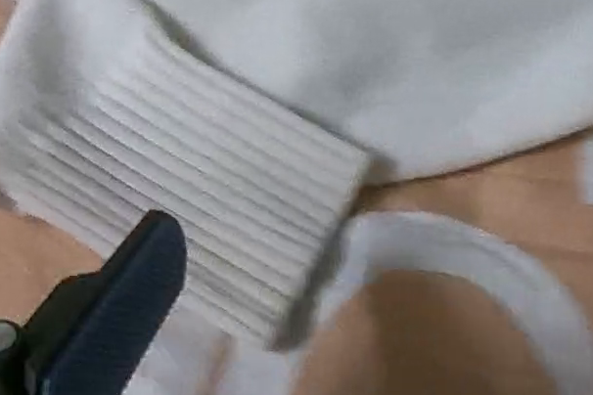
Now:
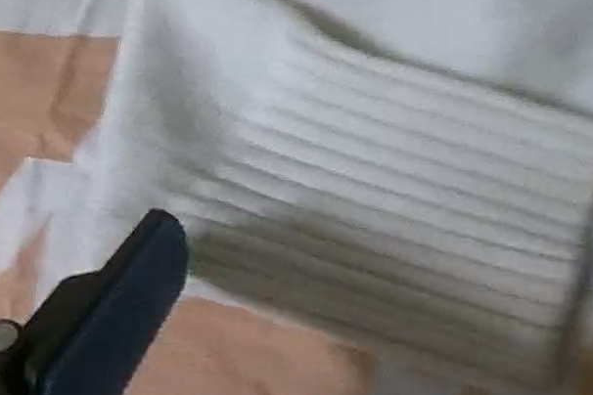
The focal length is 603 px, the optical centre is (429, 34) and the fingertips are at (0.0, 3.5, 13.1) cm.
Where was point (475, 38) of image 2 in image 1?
[280, 65]
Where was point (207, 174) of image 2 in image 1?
[59, 122]
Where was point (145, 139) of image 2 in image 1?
[19, 86]
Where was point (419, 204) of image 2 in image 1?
[209, 180]
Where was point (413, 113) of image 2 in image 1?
[220, 111]
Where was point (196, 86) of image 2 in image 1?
[67, 55]
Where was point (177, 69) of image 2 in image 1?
[55, 39]
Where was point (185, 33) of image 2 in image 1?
[68, 12]
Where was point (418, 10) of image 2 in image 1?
[244, 34]
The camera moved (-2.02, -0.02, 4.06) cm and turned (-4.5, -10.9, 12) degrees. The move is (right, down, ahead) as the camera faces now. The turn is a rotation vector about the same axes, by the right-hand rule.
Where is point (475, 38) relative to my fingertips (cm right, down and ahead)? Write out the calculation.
In image 1: (280, 65)
Lens distortion: small
With the camera's turn undone = (280, 65) rotated by (4.5, 10.9, -12) degrees = (402, 35)
Parallax in x = 402 - 475 = -73 px
Pixels from centre = 402 - 429 = -27 px
Depth = (focal length * move right - pixels from centre * move ahead) / parallax = (603 * (-2.02) - (-27) * 4.06) / (-73) = (-1218.06 - (-109.62)) / (-73) = -1108.44 / (-73) = 15.2 cm
Right of the camera = (x - centre x) * depth / focal length = (475 - 429) * 15.2 / 603 = 1.2 cm
Down from the camera = (y - centre y) * depth / focal length = (38 - 34) * 15.2 / 603 = 0.1 cm
Offset = (right, down, depth) - fingertips = (1.2, 0.1, 15.2) - (0.0, 3.5, 13.1) = (1.2, -3.4, 2.1) cm
Between the fingers? no
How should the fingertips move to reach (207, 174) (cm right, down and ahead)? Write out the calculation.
In image 1: (59, 122)
Lens distortion: too large to triangulate
Estimated depth: about 13.6 cm
Right of the camera: about -5.4 cm
Down from the camera: about 3.4 cm
Offset = (right, down, depth) - fingertips = (-5.4, 3.4, 13.6) - (0.0, 3.5, 13.1) = (-5.4, -0.1, 0.5) cm
Between the fingers? no
